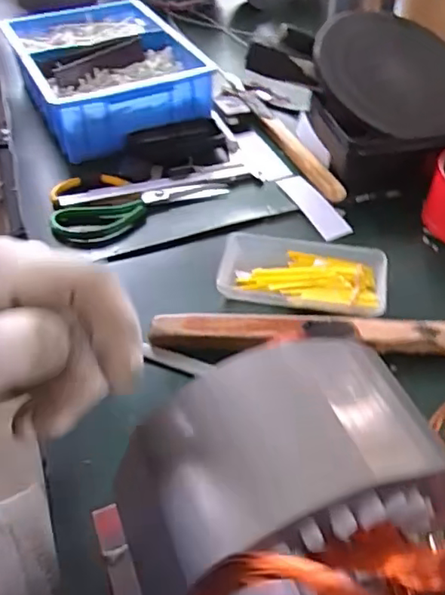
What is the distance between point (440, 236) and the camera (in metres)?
0.603

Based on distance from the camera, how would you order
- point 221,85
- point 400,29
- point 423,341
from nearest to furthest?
point 423,341, point 400,29, point 221,85

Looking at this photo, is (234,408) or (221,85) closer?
(234,408)

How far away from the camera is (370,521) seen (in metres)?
0.228

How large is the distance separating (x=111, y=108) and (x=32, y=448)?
34.71 inches

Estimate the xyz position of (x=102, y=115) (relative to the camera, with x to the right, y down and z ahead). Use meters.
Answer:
(-0.137, -0.210, 0.677)

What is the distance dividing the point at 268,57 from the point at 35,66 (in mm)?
283

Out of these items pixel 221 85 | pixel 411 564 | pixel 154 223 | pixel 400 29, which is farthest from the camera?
pixel 221 85

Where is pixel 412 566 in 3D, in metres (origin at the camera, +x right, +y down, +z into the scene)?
(0.073, 0.103, 0.224)

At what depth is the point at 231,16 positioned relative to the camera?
1106mm

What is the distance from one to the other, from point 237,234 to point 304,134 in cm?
24.5

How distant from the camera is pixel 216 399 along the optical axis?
24.9cm

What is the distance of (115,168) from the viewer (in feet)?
2.254

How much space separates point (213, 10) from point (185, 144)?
48.3 cm

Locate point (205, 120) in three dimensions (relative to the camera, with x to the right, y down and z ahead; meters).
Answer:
(-0.020, -0.222, 0.732)

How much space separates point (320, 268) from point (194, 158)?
22.7 cm

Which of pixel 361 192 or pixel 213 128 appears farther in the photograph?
pixel 213 128

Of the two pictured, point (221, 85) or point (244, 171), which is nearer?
point (244, 171)

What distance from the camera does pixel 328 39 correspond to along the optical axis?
677 millimetres

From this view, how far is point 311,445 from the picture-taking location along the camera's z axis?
237mm

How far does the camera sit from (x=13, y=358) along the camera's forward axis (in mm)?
216

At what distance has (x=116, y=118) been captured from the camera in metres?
0.691

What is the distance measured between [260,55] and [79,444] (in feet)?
1.531
